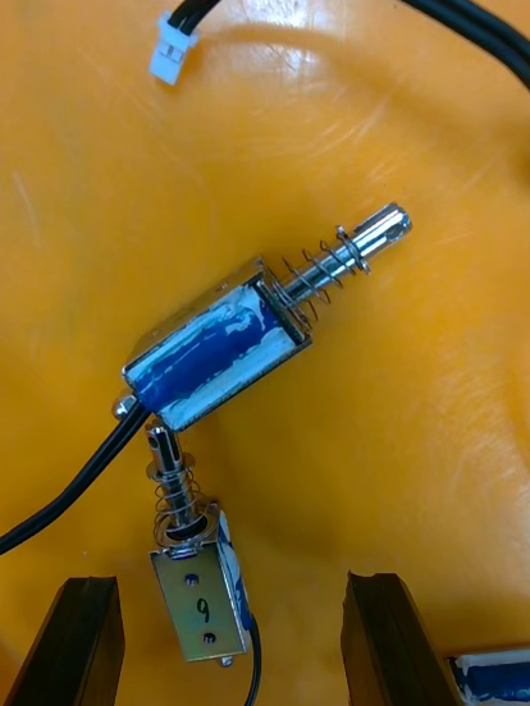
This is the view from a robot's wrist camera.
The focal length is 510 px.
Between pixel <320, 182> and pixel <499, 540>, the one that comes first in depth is pixel <320, 182>.
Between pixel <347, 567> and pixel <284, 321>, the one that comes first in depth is pixel <284, 321>.
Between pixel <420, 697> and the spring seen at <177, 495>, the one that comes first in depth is pixel <420, 697>.
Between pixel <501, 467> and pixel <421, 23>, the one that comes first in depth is pixel <421, 23>.
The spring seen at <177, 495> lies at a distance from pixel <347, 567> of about 1.8 inches.
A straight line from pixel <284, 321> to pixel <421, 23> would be 2.0 inches long.
